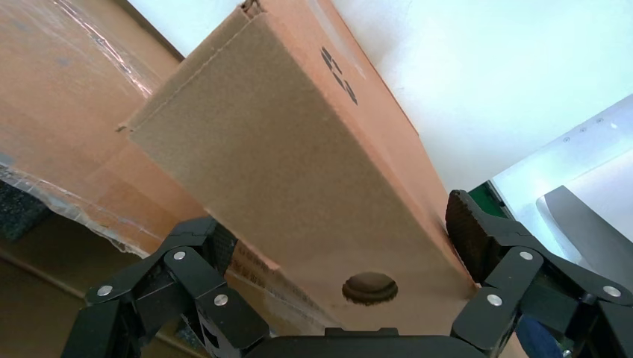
closer to camera (pixel (398,89) vs pixel (49,236)) - Pixel (398,89).
pixel (558,313) depth (from camera) - 4 inches.
nearer item, pixel (609,24) vs pixel (313,329) - Pixel (313,329).
distance from camera to pixel (106,151) - 7 inches.
estimated depth of pixel (75,70) - 8 inches.
Distance (pixel (398,89), pixel (609,24)) - 7 inches.
